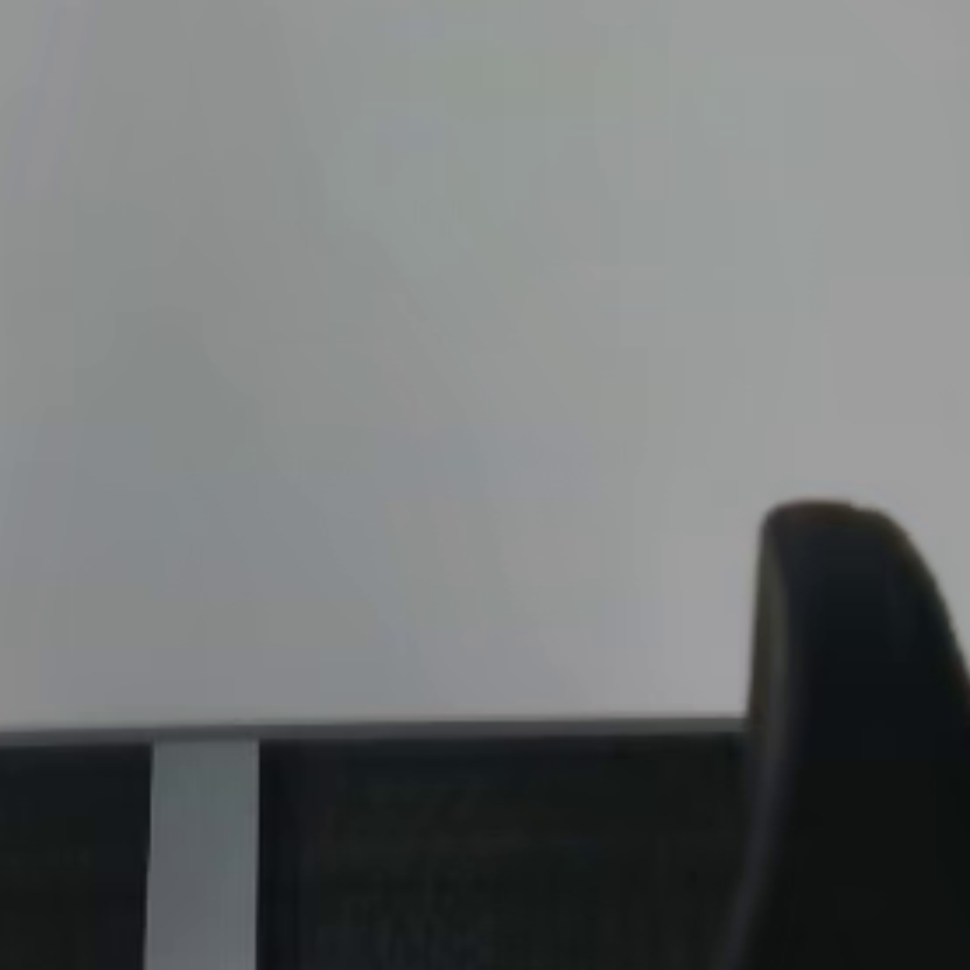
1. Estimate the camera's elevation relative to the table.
Approximately 48.1 centimeters
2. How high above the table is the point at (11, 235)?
Approximately 0.0 centimeters
